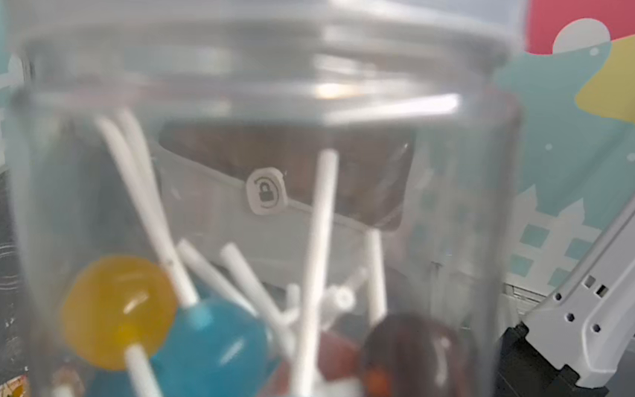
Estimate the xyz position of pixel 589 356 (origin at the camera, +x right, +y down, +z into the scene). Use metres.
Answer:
(0.196, 0.110, 0.395)

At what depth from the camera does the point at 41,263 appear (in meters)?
0.059

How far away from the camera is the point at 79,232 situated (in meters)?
0.058

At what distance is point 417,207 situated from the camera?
64 millimetres

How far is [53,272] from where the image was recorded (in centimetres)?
5.9

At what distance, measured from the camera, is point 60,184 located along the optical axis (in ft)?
0.186

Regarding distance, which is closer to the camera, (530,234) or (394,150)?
(394,150)

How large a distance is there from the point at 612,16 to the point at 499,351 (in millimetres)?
412

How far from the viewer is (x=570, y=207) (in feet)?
2.427

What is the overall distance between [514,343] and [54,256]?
17.00 inches

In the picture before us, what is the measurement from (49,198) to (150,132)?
1.5 cm

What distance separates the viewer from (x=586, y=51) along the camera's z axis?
657 millimetres

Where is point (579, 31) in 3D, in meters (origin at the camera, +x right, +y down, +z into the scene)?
(0.305, -0.184, 0.650)

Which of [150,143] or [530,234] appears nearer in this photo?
[150,143]

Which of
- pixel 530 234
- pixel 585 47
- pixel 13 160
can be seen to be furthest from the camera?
pixel 530 234

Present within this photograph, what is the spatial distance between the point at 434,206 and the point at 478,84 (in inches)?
0.60

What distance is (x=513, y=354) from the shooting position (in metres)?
0.428

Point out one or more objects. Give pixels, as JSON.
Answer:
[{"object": "clear cylindrical plastic jar", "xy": [254, 216]}]
